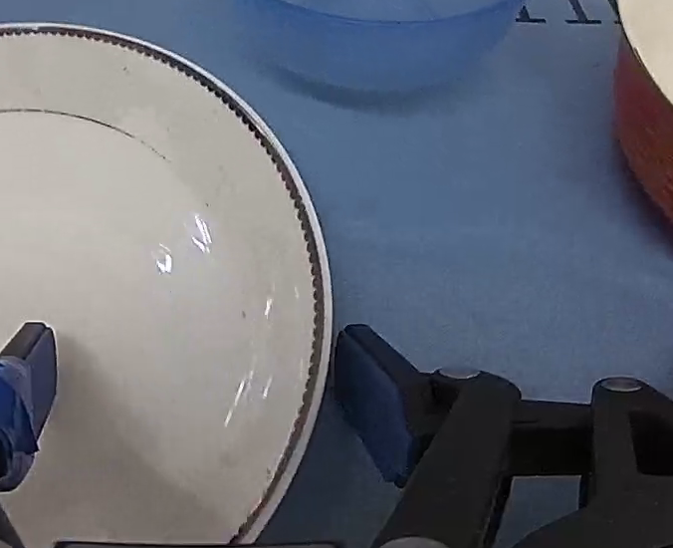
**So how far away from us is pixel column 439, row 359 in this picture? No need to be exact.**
18 cm

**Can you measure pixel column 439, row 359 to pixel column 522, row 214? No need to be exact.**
5 cm

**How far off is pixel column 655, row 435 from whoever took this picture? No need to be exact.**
9 cm

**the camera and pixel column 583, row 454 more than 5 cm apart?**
Yes

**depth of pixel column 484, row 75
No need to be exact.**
23 cm

